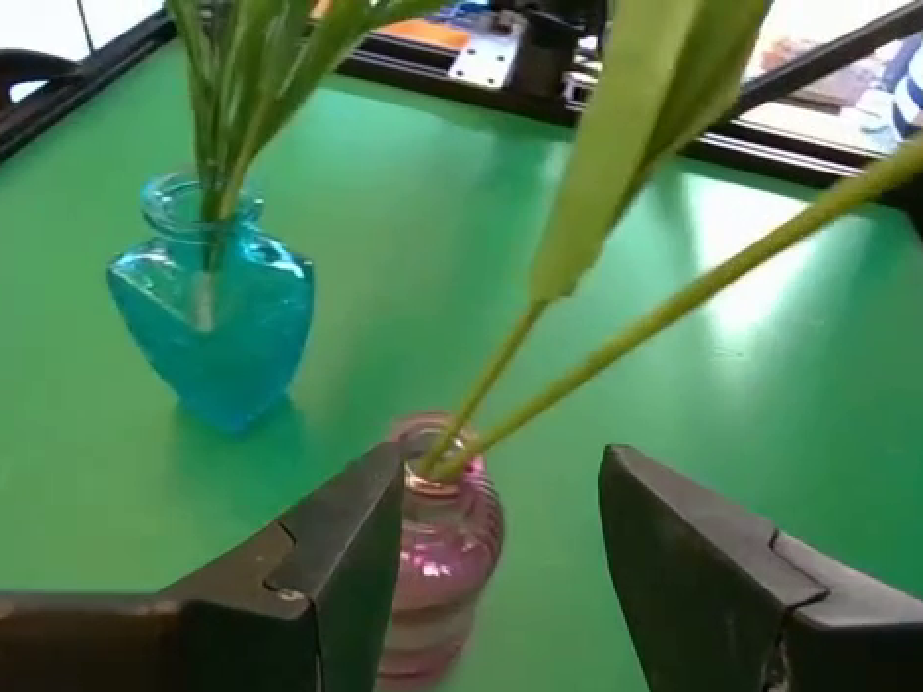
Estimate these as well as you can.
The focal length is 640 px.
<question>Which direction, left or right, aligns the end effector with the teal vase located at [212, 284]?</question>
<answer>Left.</answer>
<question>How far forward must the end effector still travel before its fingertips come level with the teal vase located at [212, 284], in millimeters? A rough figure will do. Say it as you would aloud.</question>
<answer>One hundred sixty-eight millimetres.</answer>
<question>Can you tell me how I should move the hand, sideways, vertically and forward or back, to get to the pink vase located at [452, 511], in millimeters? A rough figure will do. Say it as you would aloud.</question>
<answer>Four millimetres to the left / forty-six millimetres down / fifty-nine millimetres forward.</answer>
